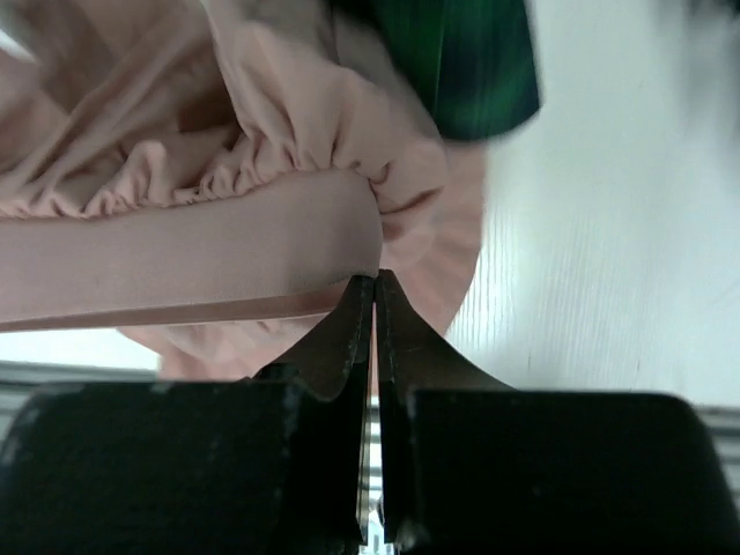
How far is pixel <106, 263> from where the picture was taken?
1: 5.4 in
2: 7.8 in
=> 2
How far is pixel <332, 152> from where the picture was taken?
1: 7.2 in
2: 13.3 in
3: 3.9 in
=> 1
How far is pixel <241, 56> from where the picture was taken?
1: 6.6 in
2: 14.7 in
3: 9.9 in
=> 1
How far is pixel <392, 141> from where the picture was taken?
1: 10.6 in
2: 4.9 in
3: 7.2 in
4: 3.3 in
=> 3
How far is pixel <243, 67> from where the picture was taken?
1: 6.7 in
2: 4.1 in
3: 18.0 in
4: 10.9 in
=> 1
How far is pixel <586, 326> from where the picture was taken?
1: 8.5 in
2: 15.3 in
3: 4.7 in
=> 2
Depth to pixel <609, 334>, please.
1: 31.7 in
2: 15.4 in
=> 2
